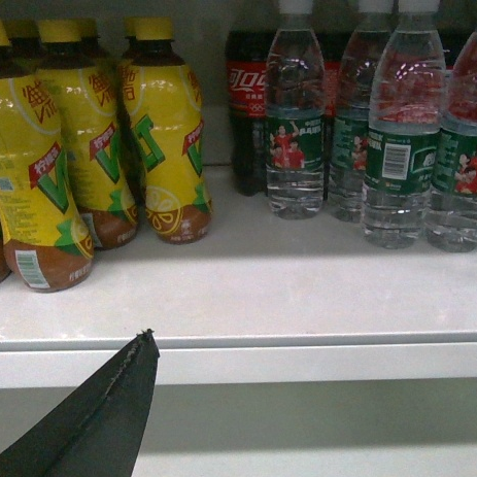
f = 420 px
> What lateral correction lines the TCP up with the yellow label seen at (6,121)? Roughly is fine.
8 inches to the left or so.
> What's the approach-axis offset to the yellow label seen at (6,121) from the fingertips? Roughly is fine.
About 8 inches, forward only.
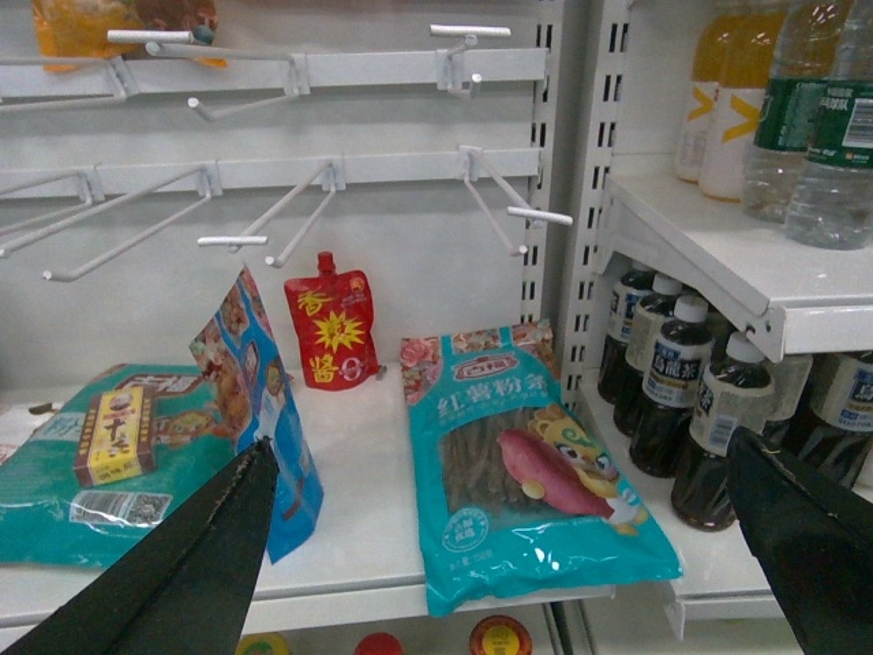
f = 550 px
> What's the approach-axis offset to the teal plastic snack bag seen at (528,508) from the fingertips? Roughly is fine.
About 10 inches, forward only.
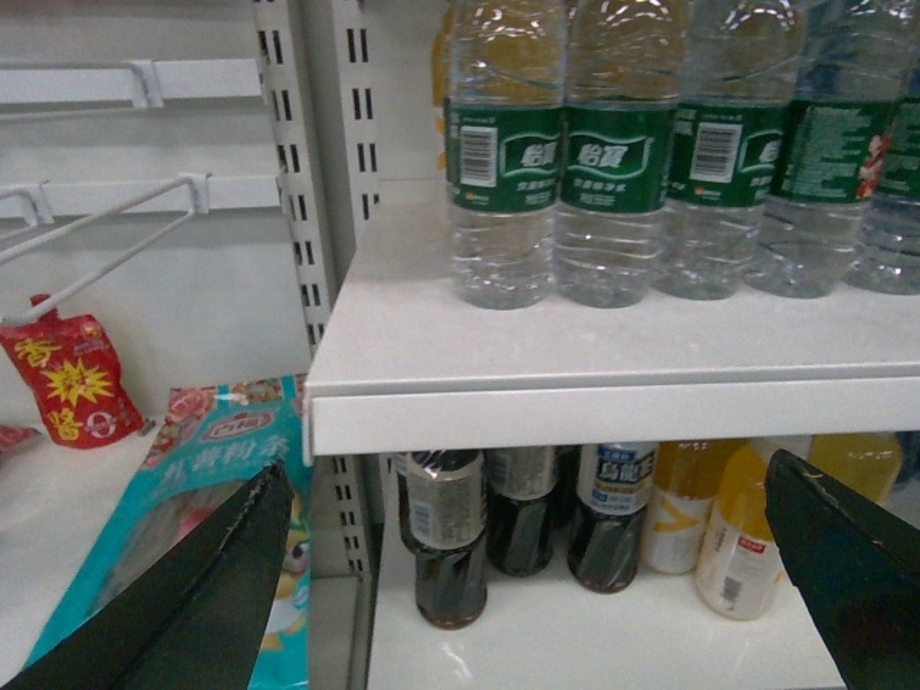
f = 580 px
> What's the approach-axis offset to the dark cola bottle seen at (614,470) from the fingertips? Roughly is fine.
About 11 inches, forward only.
